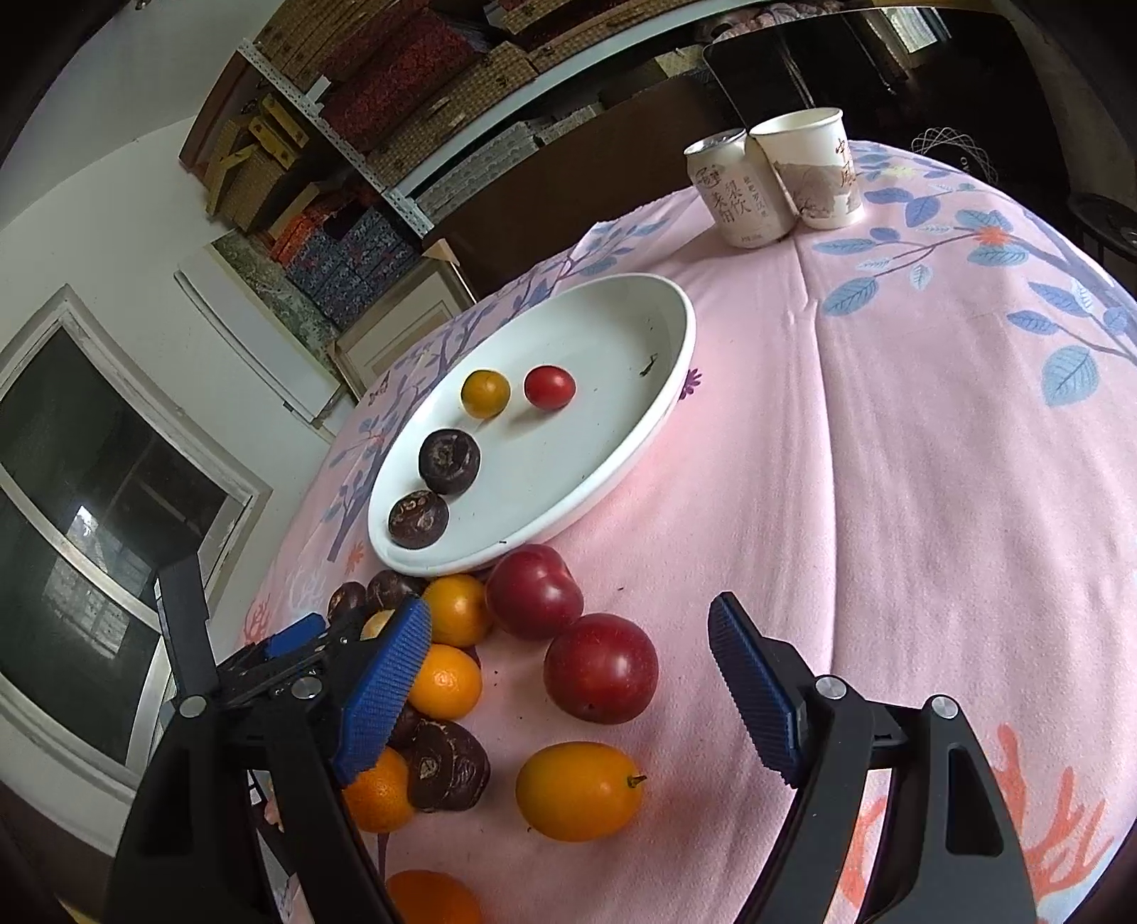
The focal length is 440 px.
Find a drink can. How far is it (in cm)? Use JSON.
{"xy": [740, 189], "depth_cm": 24.3}
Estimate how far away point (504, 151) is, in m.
0.903
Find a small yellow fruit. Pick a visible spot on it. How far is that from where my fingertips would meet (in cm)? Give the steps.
Where the fingertips would meet: at (575, 605), depth ≈ 12.9 cm
Small yellow fruit: at (485, 393), depth ≈ 30.9 cm
Forward = object depth - fingertip depth = 30.9 - 12.9 = 18.0 cm
Right of the fingertips ≈ -6.3 cm
Down from the fingertips ≈ -10.3 cm
Total distance = √(forward² + right² + down²) = √(18.0² + (-6.3)² + (-10.3)²) = 21.7 cm
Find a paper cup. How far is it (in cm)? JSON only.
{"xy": [814, 168], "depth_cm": 19.9}
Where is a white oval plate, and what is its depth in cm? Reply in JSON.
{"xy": [578, 444], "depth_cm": 24.5}
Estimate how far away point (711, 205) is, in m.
0.270
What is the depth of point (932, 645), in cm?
8.9
